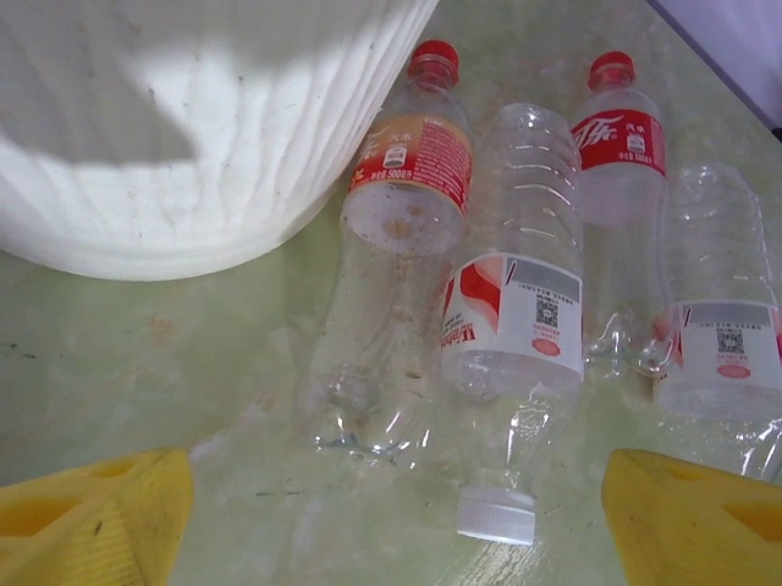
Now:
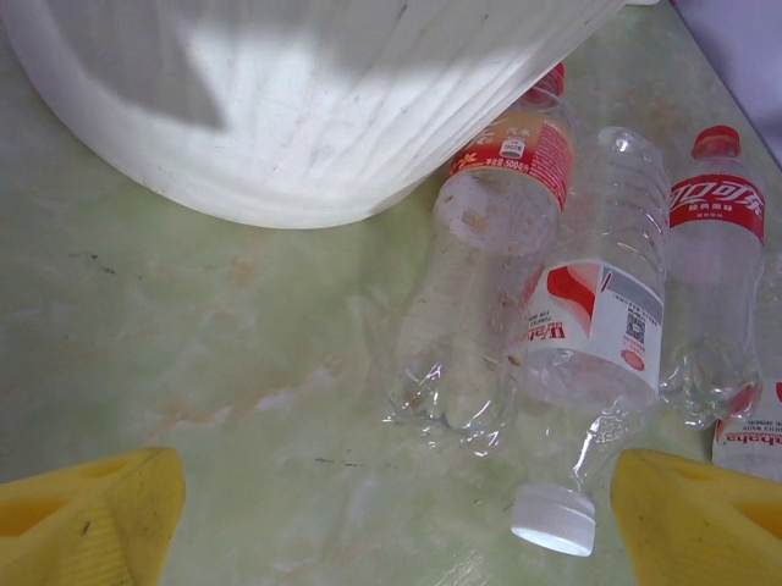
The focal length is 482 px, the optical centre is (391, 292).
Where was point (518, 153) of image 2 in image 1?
[400, 160]
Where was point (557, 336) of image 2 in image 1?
[469, 338]
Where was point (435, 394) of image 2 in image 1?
[344, 420]
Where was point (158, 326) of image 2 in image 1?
[84, 399]
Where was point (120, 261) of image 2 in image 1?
[39, 345]
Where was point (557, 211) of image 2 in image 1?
[454, 208]
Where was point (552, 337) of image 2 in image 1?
[465, 340]
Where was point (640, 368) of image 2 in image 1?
[556, 353]
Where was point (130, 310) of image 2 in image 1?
[54, 389]
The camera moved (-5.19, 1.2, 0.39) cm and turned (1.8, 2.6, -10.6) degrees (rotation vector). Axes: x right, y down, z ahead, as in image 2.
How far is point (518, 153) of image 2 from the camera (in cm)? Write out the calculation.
Match in image 1: (400, 160)
Lens distortion: small
Corrected for the turn = (400, 160) rotated by (-1.8, -2.6, 10.6) degrees = (401, 178)
Parallax in x = 401 − 518 = -117 px
Pixels from centre = 401 − 391 = 10 px
Depth = (focal length × move right − pixels from centre × move ahead) / parallax = (482 × (-5.19) − 10 × 0.39) / (-117) = (-2501.58 − 3.9) / (-117) = -2505.48 / (-117) = 21.4 cm
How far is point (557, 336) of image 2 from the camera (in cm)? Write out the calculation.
Match in image 1: (469, 338)
Lens distortion: small
Corrected for the turn = (469, 338) rotated by (-1.8, -2.6, 10.6) degrees = (436, 364)
Parallax in x = 436 − 557 = -121 px
Pixels from centre = 436 − 391 = 45 px
Depth = (focal length × move right − pixels from centre × move ahead) / parallax = (482 × (-5.19) − 45 × 0.39) / (-121) = (-2501.58 − 17.55) / (-121) = -2519.13 / (-121) = 20.8 cm
